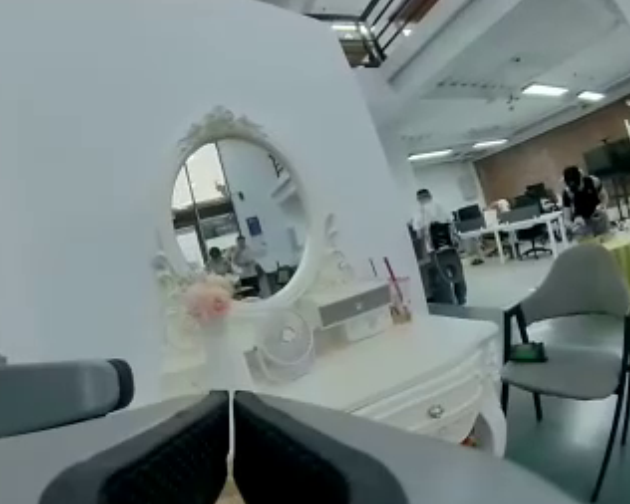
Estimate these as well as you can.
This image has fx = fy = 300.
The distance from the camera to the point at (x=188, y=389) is 72.7 centimetres.
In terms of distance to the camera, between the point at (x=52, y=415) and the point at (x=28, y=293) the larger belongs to the point at (x=28, y=293).
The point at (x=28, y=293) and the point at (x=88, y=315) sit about 21.8 centimetres from each other.
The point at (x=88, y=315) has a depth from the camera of 72.1 centimetres.
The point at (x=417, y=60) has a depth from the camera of 288.5 centimetres.
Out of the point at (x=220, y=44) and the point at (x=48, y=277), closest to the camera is the point at (x=48, y=277).
